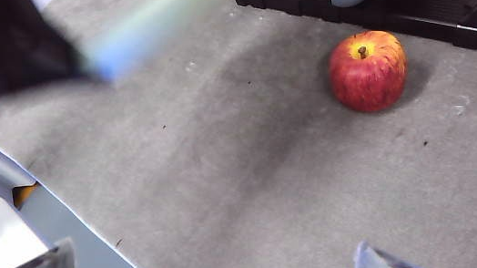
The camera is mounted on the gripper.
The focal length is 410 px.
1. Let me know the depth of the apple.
14.7 inches.
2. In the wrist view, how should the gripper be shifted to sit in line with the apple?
Right: 5.4 inches; up: 1.1 inches.
